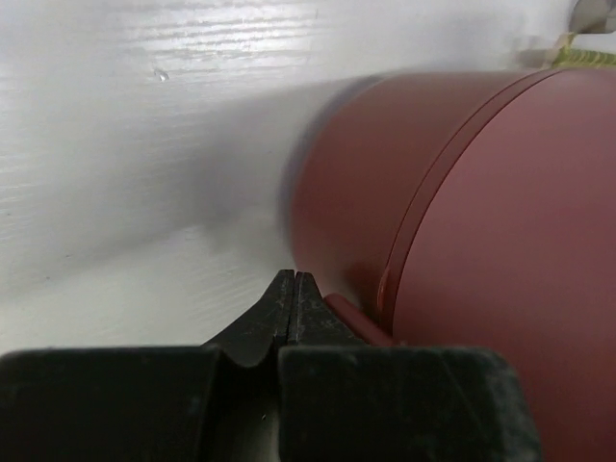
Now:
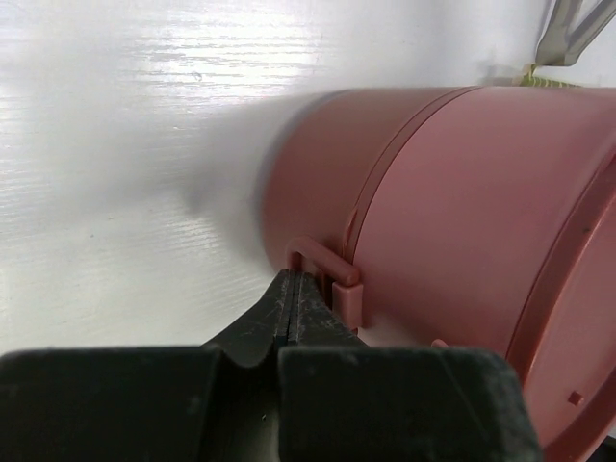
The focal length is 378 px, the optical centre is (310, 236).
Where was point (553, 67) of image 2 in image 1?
[591, 35]
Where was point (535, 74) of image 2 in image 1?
[572, 46]
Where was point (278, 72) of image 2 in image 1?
[267, 60]
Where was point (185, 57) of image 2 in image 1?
[147, 47]
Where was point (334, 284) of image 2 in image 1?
hidden
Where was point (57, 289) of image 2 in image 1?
[12, 337]
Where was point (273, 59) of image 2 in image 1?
[261, 43]
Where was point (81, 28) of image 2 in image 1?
out of view
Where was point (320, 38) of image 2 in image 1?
[317, 15]
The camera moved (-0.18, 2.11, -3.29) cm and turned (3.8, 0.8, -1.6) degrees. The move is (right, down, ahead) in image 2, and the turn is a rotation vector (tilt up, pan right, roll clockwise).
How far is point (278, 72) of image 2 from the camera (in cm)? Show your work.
Match in image 1: (267, 60)
Lens distortion: small
Corrected for the turn = (267, 60) rotated by (-3.8, -0.8, 1.6) degrees = (267, 88)
Parallax in y = 88 - 72 = 16 px
Pixels from centre = 88 - 236 = -148 px
Depth = (focal length * move down - pixels from centre * move ahead) / parallax = (378 * 2.11 - (-148) * (-3.29)) / 16 = (797.58 - 486.92) / 16 = 310.66 / 16 = 19.4 cm
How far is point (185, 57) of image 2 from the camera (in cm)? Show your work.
Match in image 1: (147, 47)
Lens distortion: small
Corrected for the turn = (147, 47) rotated by (-3.8, -0.8, 1.6) degrees = (151, 72)
Parallax in x = 151 - 185 = -34 px
Pixels from centre = 151 - 310 = -159 px
Depth = (focal length * move right - pixels from centre * move ahead) / parallax = (378 * (-0.18) - (-159) * (-3.29)) / (-34) = (-68.04 - 523.11) / (-34) = -591.15 / (-34) = 17.4 cm
